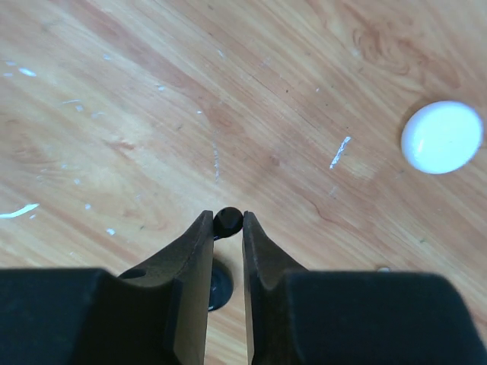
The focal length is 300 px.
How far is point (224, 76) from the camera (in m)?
0.196
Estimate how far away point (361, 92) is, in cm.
20.0
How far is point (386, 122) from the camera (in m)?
0.208
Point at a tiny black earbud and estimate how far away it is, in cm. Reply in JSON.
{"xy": [227, 221], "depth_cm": 14.0}
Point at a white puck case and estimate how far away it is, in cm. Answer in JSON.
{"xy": [442, 137], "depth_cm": 19.5}
